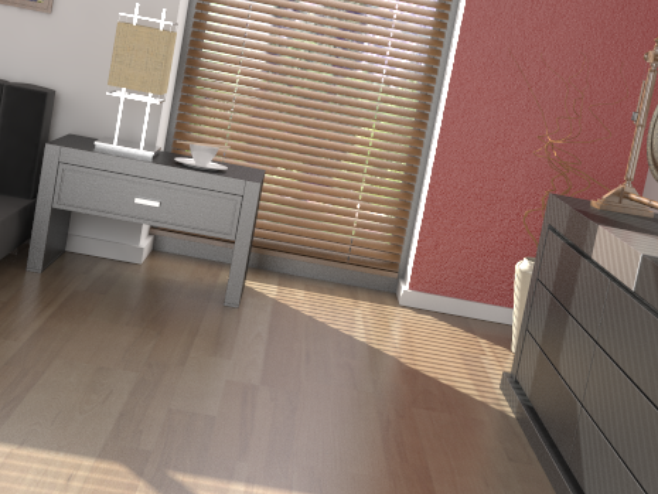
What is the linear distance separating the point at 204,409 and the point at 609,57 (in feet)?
7.58

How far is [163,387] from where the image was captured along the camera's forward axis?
3149 millimetres

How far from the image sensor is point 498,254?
15.4ft

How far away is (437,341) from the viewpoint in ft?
13.8

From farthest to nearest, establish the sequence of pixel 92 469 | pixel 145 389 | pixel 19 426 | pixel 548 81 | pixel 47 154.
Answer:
pixel 548 81, pixel 47 154, pixel 145 389, pixel 19 426, pixel 92 469

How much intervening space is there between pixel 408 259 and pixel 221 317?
3.67 ft

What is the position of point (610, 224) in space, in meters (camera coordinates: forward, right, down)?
(3.09, 0.70, -0.06)

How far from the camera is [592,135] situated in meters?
4.63

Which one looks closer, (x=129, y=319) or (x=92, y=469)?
(x=92, y=469)

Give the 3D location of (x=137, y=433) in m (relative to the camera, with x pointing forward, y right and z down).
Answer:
(2.78, -0.42, 0.41)

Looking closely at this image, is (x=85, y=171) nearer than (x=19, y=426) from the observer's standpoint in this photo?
No

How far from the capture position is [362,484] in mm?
2713

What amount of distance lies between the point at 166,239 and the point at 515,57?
151 centimetres

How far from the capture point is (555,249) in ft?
11.3

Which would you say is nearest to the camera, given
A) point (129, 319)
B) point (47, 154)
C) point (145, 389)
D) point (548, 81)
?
point (145, 389)

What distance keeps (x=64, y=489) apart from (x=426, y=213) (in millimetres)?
2494

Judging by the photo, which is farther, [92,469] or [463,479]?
[463,479]

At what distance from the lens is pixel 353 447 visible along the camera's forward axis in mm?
2946

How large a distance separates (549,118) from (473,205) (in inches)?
16.9

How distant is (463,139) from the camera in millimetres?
4620

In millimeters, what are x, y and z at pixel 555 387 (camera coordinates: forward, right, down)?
(3152, 572, 354)

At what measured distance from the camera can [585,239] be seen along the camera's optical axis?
123 inches

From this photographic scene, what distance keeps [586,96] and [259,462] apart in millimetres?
2393
